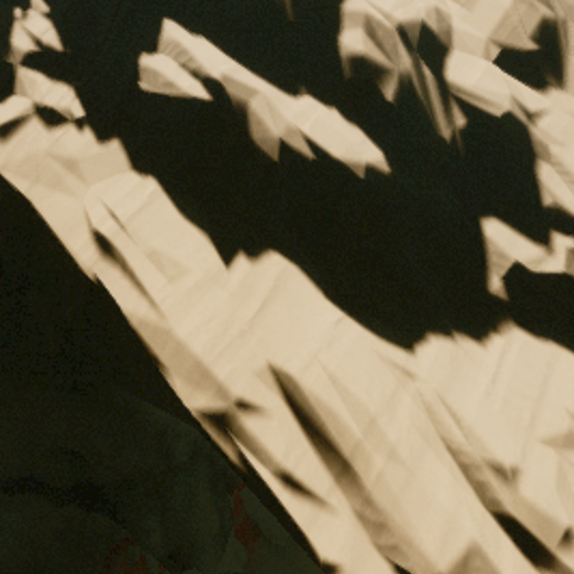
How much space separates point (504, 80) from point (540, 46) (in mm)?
2228

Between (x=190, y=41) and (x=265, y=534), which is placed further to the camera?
(x=265, y=534)

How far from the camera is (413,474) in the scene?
40.5 ft

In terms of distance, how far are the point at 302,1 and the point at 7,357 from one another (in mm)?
10849

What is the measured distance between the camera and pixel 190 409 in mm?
12313

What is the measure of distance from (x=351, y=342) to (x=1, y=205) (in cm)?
784

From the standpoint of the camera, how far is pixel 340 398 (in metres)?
12.6

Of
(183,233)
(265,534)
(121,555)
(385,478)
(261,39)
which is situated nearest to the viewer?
(385,478)

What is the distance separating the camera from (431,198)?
15.2m

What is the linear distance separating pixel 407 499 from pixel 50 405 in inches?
323

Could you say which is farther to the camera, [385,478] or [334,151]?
[334,151]

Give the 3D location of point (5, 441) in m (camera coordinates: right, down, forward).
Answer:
(-6.32, 3.43, 15.35)

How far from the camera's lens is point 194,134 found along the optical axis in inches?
571

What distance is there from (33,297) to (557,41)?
14241 millimetres

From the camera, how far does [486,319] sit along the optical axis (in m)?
15.3

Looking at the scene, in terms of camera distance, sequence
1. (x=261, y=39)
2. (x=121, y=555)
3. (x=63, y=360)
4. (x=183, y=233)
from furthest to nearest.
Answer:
(x=121, y=555), (x=63, y=360), (x=261, y=39), (x=183, y=233)

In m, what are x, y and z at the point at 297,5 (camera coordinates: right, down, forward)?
(0.26, -6.18, 14.63)

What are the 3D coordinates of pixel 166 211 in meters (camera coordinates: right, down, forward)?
(-2.49, -1.55, 13.94)

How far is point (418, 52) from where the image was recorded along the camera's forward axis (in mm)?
15368

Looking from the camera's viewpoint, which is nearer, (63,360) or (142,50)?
(142,50)

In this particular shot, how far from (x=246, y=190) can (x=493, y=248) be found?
206 inches

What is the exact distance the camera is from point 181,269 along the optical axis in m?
13.3

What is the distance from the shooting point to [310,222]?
14.8m
